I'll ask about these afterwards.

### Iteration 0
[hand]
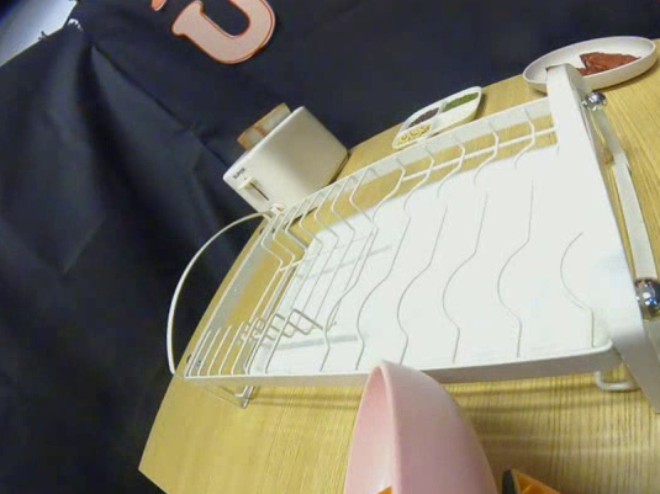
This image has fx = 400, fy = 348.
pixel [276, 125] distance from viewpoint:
0.737 m
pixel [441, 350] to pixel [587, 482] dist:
0.144 m
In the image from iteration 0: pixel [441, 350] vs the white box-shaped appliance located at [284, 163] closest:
pixel [441, 350]
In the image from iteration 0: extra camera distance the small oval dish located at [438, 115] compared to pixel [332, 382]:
0.389 m

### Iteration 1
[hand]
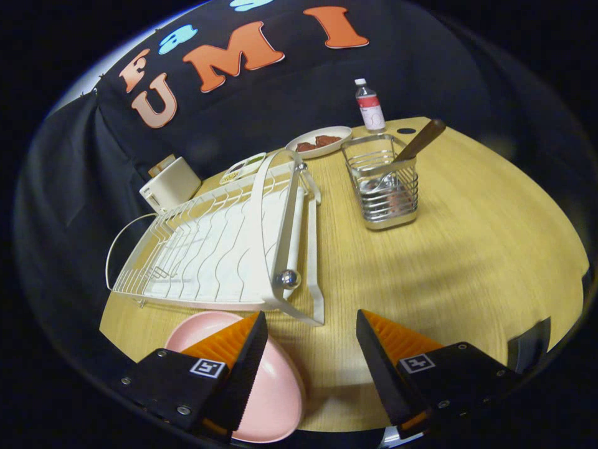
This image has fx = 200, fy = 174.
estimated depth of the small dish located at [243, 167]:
0.622 m
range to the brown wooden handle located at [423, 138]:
0.128 m
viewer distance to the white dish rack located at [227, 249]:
0.324 m
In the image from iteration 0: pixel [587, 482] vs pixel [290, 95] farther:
pixel [290, 95]

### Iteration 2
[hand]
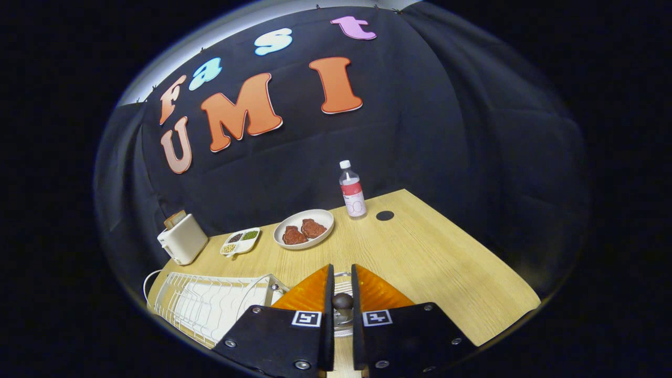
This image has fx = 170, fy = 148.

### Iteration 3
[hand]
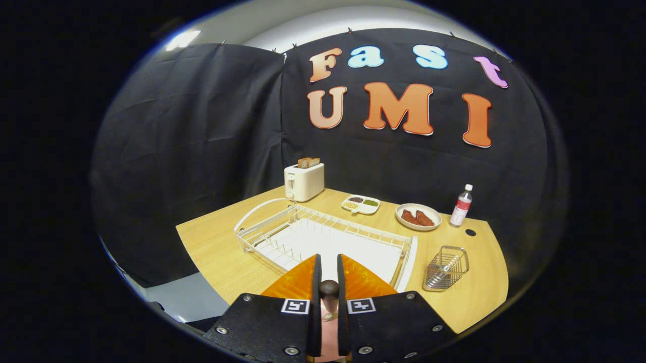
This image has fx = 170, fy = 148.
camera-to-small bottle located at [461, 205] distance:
0.481 m
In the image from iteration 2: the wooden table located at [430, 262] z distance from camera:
0.275 m
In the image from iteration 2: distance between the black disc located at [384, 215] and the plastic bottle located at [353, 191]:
0.125 m
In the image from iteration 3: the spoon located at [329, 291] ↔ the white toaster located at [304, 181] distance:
0.636 m
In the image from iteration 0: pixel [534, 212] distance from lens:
0.290 m
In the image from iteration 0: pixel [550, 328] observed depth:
0.207 m
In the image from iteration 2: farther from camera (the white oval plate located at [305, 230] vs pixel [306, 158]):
pixel [306, 158]
